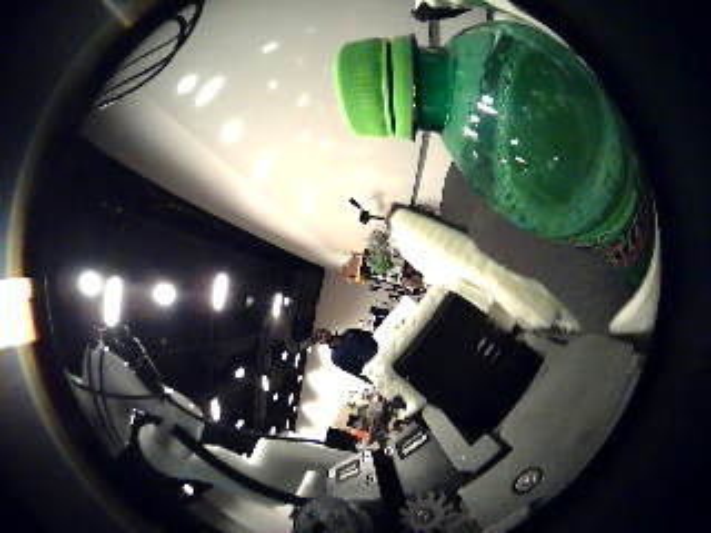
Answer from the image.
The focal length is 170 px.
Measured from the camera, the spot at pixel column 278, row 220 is 2185 millimetres away.
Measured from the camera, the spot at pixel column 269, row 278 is 4505 millimetres away.
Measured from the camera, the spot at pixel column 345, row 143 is 729 millimetres away.
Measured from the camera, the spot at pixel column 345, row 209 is 1484 millimetres away.
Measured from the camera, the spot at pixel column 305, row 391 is 6047 millimetres away.
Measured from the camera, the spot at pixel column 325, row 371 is 6075 millimetres away.
